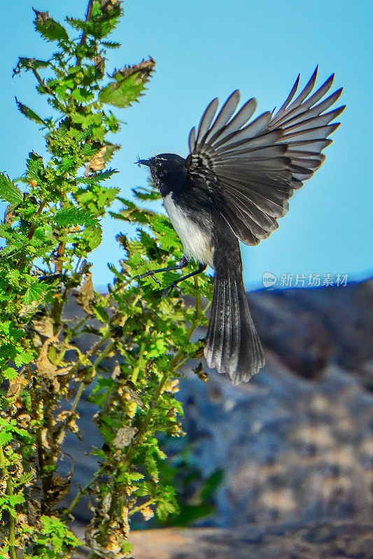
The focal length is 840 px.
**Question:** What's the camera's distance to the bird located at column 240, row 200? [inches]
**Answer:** Approx. 25.3 in

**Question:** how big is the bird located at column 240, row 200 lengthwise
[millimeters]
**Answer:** Approx. 235 mm

